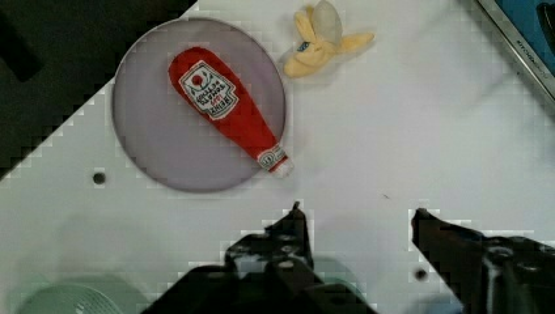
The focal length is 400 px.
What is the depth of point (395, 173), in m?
0.595
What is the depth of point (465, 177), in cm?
59.7
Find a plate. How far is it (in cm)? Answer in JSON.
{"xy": [174, 145], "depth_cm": 56.8}
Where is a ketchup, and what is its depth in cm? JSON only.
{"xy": [207, 84], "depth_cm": 52.1}
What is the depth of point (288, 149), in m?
0.586
